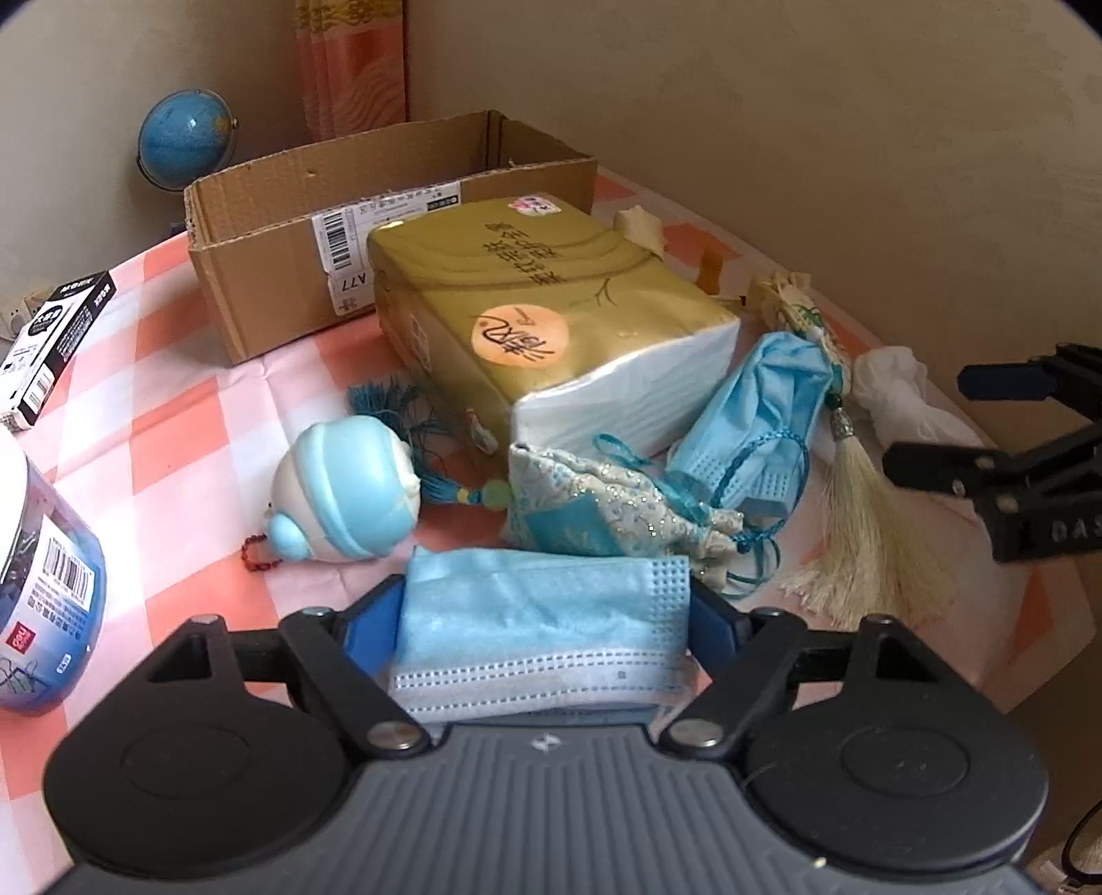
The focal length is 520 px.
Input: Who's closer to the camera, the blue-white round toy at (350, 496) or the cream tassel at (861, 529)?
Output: the blue-white round toy
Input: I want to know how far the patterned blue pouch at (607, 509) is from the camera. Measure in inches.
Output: 5.5 inches
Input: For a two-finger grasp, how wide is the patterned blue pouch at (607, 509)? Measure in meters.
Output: 0.025 meters
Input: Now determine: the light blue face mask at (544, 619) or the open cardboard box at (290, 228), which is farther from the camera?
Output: the open cardboard box
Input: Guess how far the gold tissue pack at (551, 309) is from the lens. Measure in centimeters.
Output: 16.0 centimeters
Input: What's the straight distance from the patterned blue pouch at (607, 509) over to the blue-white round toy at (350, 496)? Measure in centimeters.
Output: 7.3 centimeters
